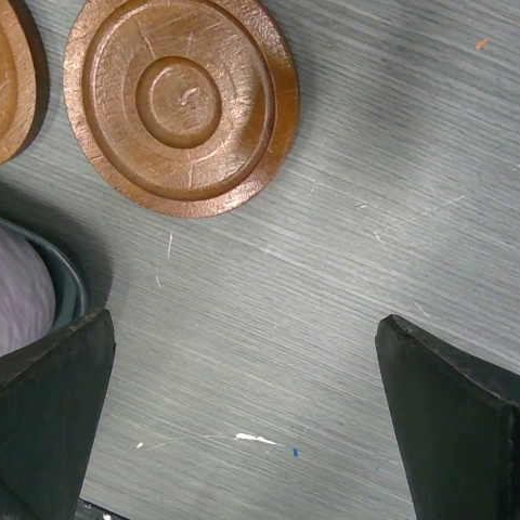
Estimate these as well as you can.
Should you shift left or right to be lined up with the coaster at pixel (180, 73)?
Left

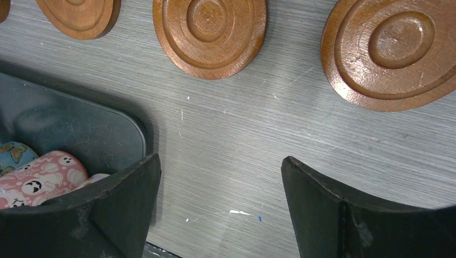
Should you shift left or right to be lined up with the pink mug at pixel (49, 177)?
Left

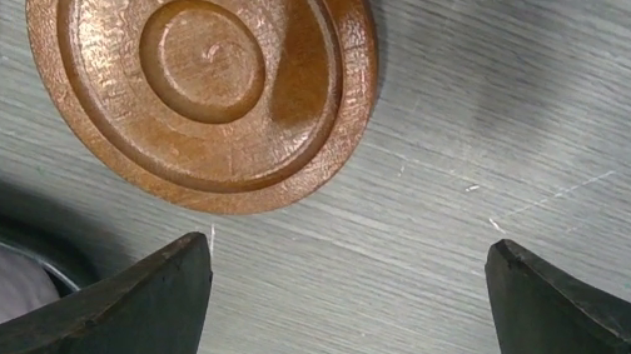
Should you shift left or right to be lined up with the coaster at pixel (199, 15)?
Left

